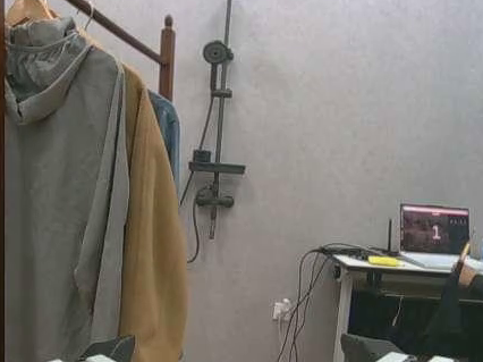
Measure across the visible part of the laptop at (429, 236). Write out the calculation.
Actual size ≈ 33.2 cm
Opposite edges: (400, 235), (468, 239)
Apparent size = √((468 − 400)² + (239 − 235)²) = 68 px
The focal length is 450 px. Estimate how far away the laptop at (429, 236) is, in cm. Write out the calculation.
Distance from the camera = focal length × actual size ÷ apparent size = 450 × 33.2 ÷ 68 = 219.7 cm
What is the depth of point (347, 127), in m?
2.245
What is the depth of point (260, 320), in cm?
236.3
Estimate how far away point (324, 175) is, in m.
2.274
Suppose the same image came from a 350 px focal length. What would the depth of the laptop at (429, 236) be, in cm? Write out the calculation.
Distance from the camera = focal length × actual size ÷ apparent size = 350 × 33.2 ÷ 68 = 170.9 cm
